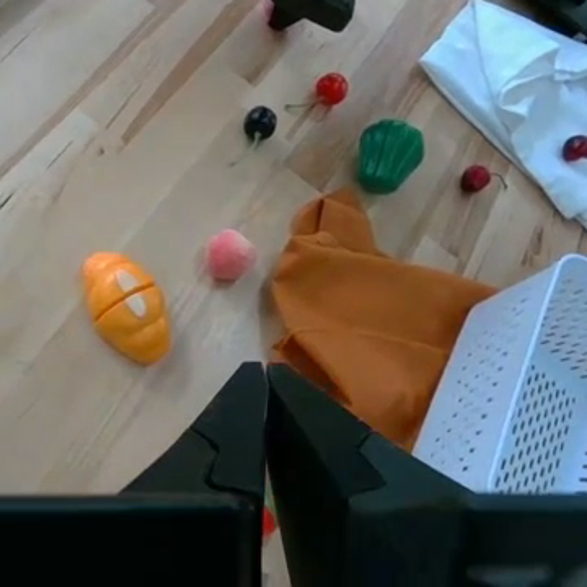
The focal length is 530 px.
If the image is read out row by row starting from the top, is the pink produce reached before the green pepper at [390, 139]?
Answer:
no
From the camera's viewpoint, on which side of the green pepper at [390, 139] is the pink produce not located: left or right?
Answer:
right
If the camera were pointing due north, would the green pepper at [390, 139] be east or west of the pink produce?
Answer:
east
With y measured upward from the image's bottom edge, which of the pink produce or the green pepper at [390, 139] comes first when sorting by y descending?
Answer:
the green pepper
